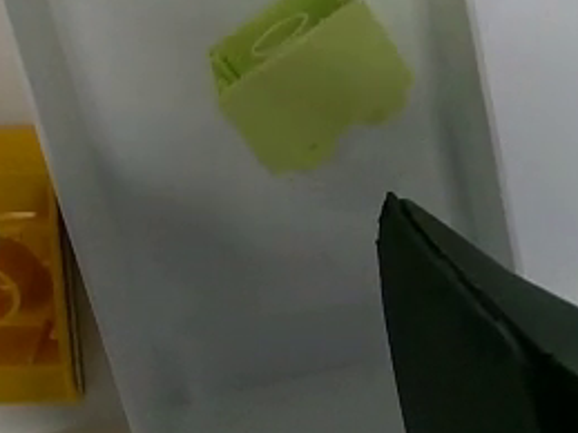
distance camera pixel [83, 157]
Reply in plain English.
Along the camera's viewing axis, pixel [83, 157] is 0.186 m out.

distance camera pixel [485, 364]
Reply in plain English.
Along the camera's viewing axis, pixel [485, 364] is 0.096 m out.

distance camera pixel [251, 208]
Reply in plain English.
Along the camera's viewing axis, pixel [251, 208] is 0.196 m out.

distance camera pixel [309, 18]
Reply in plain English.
Along the camera's viewing axis, pixel [309, 18] is 0.154 m out.

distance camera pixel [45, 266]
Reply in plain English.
Along the camera's viewing axis, pixel [45, 266] is 0.174 m out.

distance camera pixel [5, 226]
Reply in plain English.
Along the camera's viewing axis, pixel [5, 226] is 0.171 m out.

